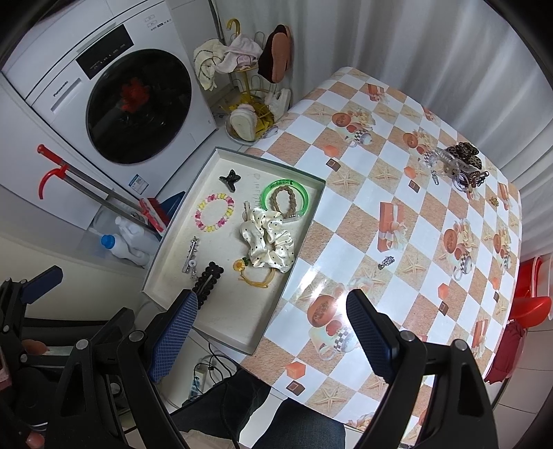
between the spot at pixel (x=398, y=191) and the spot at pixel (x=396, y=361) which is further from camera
The spot at pixel (x=398, y=191), by depth.
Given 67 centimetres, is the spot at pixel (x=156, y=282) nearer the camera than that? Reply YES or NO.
YES
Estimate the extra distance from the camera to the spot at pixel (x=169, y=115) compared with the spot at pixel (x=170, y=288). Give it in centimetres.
Roughly 42.7 centimetres farther from the camera.
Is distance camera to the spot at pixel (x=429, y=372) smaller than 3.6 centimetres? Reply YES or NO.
NO
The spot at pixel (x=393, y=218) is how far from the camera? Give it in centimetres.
I'd say 34.3 centimetres.
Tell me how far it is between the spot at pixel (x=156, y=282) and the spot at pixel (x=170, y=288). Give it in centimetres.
About 3.1 centimetres apart.
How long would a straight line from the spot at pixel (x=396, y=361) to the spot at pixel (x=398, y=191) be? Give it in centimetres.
Just about 38.2 centimetres.
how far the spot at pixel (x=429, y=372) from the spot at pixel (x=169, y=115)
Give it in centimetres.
I'd say 105.3 centimetres.
